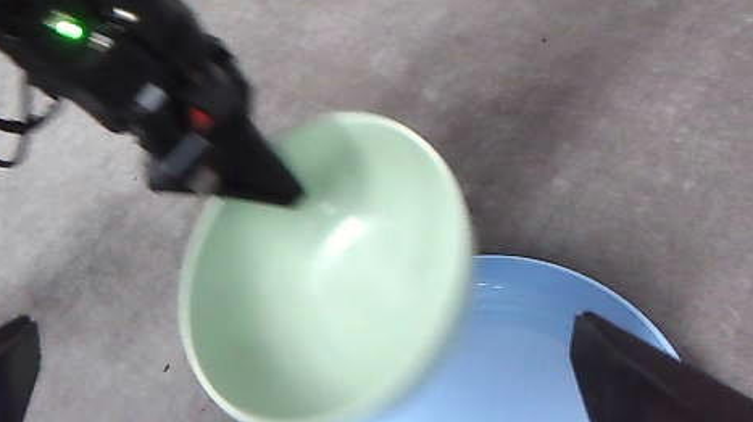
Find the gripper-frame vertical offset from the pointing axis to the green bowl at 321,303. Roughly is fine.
Down by 12 cm.

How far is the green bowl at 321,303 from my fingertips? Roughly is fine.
About 24 cm.

